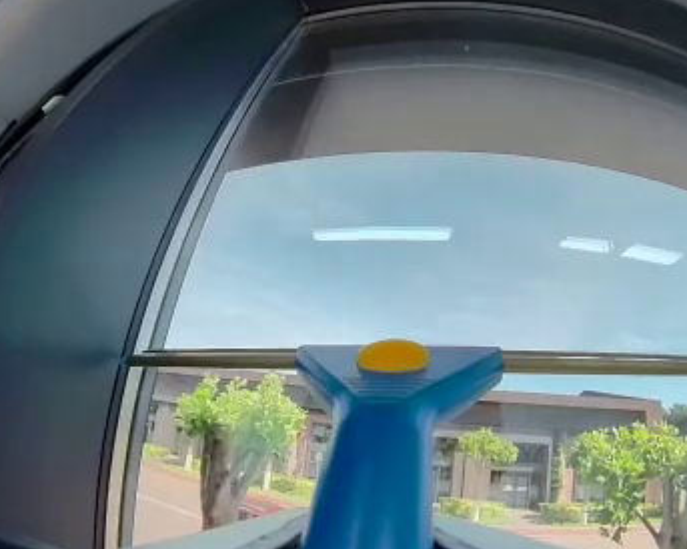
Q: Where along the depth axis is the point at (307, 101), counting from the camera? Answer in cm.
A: 58.8
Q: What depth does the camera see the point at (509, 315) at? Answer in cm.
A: 48.5
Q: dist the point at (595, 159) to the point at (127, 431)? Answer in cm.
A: 78.7
